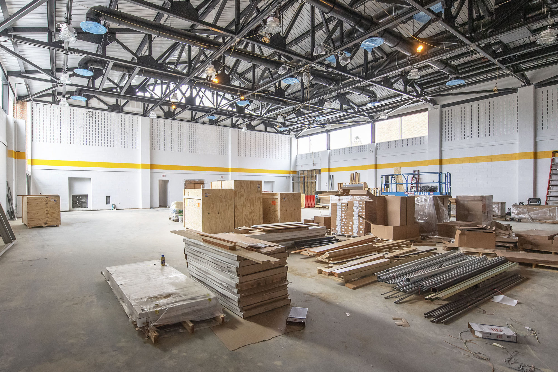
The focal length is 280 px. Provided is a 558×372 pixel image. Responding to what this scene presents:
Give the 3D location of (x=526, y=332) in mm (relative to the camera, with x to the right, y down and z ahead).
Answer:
(2471, 1475, 2934)

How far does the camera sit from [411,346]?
258cm

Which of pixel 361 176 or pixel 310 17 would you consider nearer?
pixel 310 17

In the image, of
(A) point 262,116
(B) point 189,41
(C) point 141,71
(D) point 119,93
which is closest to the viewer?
(B) point 189,41

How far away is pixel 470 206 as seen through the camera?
894 cm

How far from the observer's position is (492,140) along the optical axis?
1462 cm

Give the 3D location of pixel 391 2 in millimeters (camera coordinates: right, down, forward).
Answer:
(2776, -4566, 7224)

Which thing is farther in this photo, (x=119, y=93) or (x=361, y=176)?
(x=361, y=176)

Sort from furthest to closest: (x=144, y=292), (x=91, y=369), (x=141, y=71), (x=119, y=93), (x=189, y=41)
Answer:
1. (x=119, y=93)
2. (x=141, y=71)
3. (x=189, y=41)
4. (x=144, y=292)
5. (x=91, y=369)

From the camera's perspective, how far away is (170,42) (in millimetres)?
11836

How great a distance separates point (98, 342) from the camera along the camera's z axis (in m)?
2.46

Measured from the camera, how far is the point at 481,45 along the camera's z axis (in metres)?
10.7

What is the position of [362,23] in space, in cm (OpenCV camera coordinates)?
(233, -460, 819)

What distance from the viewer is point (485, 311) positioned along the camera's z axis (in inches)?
135

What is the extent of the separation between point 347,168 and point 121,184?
52.3 ft

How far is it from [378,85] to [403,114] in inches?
225

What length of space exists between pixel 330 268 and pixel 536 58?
1210 cm

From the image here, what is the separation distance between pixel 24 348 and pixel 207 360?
1659 mm

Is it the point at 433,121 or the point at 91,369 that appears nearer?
the point at 91,369

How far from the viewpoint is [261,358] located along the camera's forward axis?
2320 millimetres

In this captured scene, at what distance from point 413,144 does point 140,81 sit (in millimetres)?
16950

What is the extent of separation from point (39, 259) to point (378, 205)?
313 inches

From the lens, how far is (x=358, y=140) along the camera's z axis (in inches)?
829
